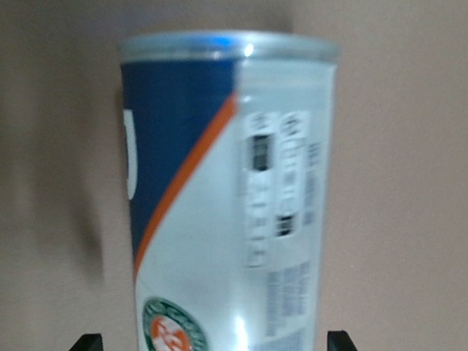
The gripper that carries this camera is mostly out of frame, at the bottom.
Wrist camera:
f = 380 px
1. Tell me the horizontal and vertical moves to align the end effector with the can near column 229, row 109. I need it in centimetres. Answer in JSON. Positive means left and up.
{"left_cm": -0.7, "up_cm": 9.2}
